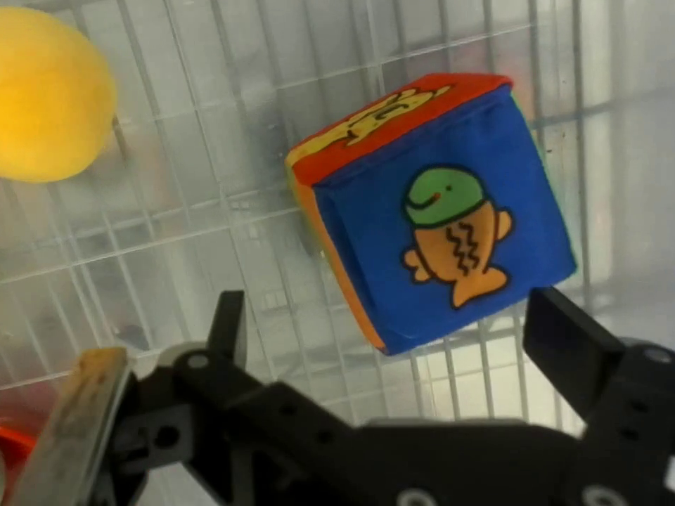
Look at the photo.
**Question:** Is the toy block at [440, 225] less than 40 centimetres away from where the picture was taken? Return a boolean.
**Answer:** true

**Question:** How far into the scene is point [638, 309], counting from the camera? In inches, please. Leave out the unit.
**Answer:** 12.0

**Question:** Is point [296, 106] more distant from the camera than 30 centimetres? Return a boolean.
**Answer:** false

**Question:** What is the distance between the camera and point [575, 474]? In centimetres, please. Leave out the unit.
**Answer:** 7.7

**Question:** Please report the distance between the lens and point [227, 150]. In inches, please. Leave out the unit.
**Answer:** 9.7

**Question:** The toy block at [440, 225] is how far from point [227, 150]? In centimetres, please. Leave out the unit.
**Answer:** 12.4

